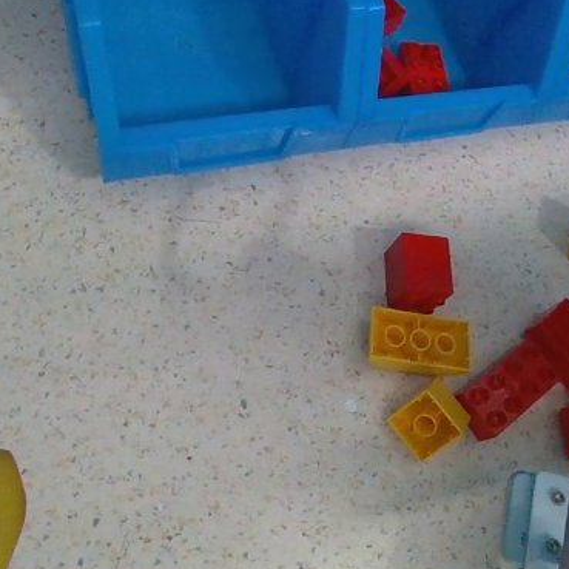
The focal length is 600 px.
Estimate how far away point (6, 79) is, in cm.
38.4
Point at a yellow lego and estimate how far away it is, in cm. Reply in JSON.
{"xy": [412, 343], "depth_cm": 35.6}
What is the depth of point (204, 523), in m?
0.310
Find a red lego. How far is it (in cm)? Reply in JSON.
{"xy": [417, 261], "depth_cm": 36.7}
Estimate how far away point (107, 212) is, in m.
0.365
